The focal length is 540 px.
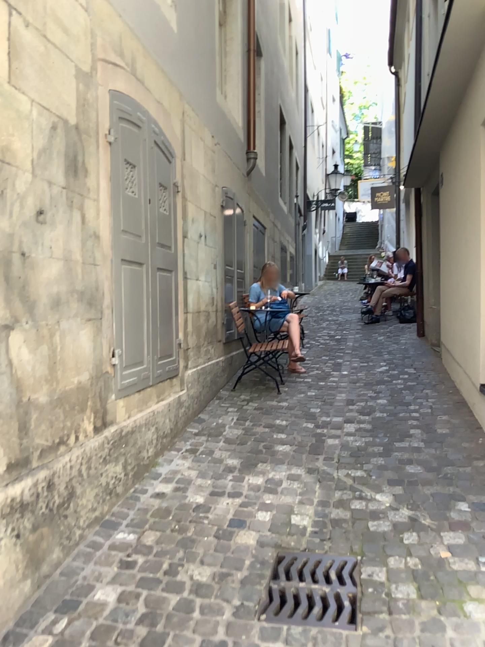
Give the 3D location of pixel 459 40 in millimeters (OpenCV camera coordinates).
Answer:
(1512, -1965, 3752)

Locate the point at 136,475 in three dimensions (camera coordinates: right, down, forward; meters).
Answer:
(-0.63, 0.91, 3.17)

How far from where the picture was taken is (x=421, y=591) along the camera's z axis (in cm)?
211

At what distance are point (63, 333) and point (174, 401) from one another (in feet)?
5.06

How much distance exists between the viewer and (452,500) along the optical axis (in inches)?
112

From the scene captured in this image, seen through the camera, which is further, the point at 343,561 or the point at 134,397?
the point at 134,397

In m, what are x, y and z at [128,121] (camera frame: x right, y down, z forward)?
(-0.67, -1.17, 3.13)

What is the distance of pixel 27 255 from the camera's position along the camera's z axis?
213cm

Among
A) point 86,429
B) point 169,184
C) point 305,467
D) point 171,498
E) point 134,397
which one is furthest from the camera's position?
point 169,184

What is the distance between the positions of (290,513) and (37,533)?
4.19 ft

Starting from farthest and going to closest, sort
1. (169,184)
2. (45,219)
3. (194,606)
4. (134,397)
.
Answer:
(169,184) → (134,397) → (45,219) → (194,606)

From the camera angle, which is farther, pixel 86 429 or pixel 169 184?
pixel 169 184

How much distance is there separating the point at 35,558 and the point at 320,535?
1291mm

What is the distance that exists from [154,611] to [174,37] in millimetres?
3808

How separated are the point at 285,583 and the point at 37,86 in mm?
2294

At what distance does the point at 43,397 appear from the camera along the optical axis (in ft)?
7.31

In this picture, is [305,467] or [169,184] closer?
[305,467]

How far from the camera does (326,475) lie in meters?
3.28

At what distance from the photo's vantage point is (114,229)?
9.56 ft

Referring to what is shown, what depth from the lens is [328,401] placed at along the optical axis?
4.83 meters

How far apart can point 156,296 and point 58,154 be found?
1.32m

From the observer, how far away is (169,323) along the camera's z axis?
3.77 meters

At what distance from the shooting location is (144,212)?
3.32 metres
